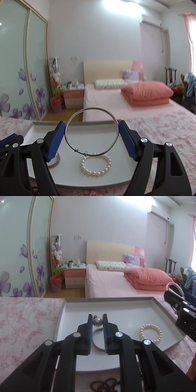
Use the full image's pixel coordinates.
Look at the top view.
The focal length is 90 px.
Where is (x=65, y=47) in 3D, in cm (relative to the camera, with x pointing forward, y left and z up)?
(184.4, 74.8, 117.2)

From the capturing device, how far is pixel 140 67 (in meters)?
2.106

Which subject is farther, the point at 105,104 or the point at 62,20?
the point at 62,20

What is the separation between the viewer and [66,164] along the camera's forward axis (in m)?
0.169

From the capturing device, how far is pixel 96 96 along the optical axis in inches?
56.24

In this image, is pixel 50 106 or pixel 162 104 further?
pixel 50 106

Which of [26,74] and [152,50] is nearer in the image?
[26,74]

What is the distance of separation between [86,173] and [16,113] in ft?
4.191

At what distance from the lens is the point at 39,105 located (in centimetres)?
153.7

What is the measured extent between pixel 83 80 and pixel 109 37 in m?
1.252

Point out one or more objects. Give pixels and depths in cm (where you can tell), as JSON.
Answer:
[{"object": "thin silver bangle", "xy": [68, 140]}, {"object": "tray", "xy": [38, 123], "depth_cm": 28.1}, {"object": "pearl bracelet", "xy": [95, 164]}]

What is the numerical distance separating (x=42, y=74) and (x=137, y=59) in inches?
90.22

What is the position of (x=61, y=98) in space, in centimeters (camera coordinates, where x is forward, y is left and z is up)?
(197.5, 81.4, -1.5)

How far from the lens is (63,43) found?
1802 millimetres

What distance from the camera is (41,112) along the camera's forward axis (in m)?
1.578

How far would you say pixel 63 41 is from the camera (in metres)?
1.781

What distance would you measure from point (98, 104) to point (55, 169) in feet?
3.420

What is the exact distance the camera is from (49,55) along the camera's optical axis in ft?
6.059
